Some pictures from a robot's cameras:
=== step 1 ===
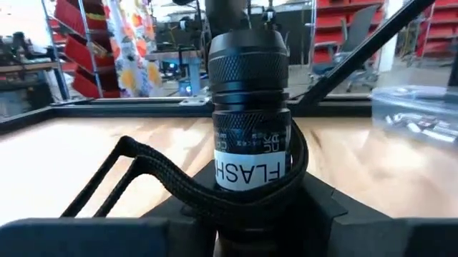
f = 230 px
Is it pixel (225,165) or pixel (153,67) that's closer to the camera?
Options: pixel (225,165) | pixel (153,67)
pixel (225,165)
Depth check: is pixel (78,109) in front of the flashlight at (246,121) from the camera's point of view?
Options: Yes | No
No
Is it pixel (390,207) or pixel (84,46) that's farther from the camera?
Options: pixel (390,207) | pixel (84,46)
pixel (84,46)
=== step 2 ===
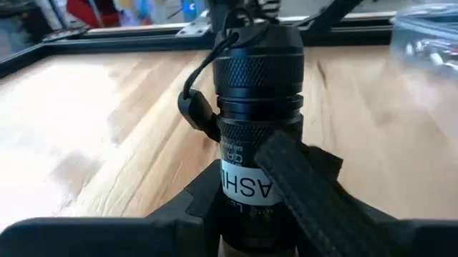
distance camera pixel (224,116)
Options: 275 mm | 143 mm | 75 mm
75 mm
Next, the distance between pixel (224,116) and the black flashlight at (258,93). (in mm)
14 mm
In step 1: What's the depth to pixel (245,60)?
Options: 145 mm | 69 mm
69 mm
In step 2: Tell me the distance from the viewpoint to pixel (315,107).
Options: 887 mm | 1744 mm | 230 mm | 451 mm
230 mm
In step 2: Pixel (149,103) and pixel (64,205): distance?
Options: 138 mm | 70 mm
138 mm
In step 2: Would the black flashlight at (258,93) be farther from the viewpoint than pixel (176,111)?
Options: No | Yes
No
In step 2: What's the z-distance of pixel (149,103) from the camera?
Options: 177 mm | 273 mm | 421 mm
273 mm
